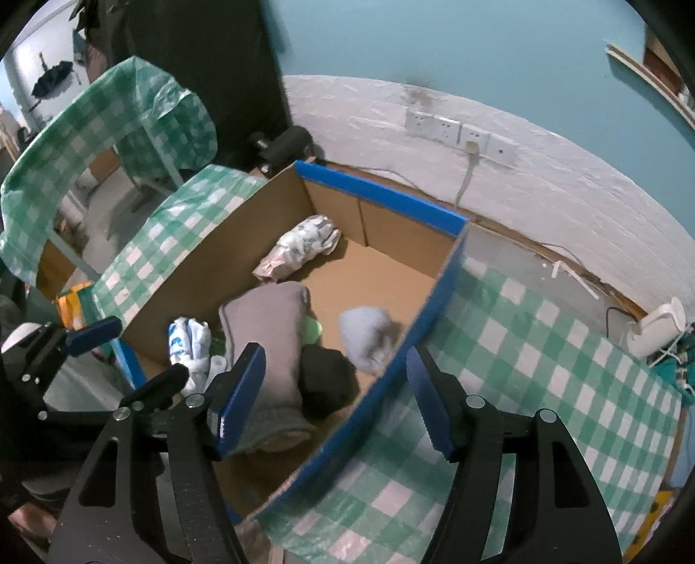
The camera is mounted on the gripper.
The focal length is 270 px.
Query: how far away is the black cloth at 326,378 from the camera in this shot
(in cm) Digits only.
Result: 23
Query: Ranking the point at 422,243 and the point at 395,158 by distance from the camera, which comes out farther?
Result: point at 395,158
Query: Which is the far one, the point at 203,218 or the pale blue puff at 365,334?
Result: point at 203,218
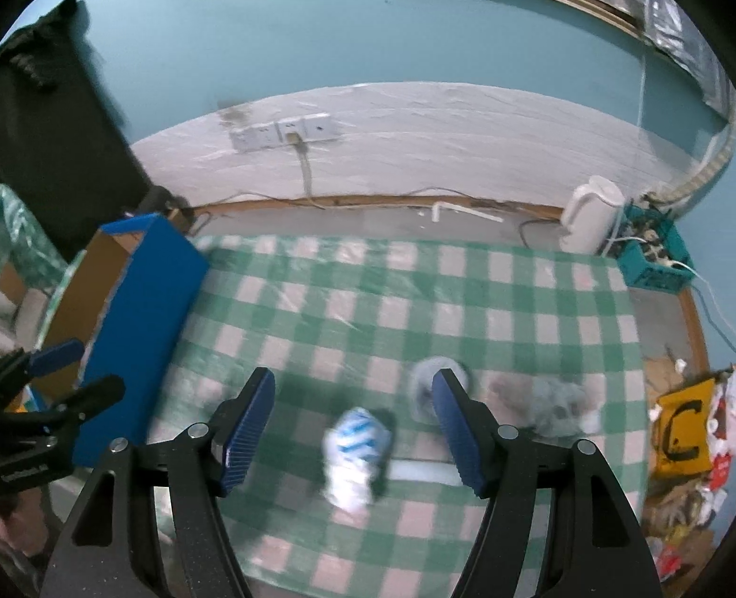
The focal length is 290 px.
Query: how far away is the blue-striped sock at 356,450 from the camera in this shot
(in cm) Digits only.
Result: 21
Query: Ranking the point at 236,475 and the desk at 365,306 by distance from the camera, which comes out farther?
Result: desk at 365,306
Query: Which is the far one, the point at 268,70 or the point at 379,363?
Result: point at 268,70
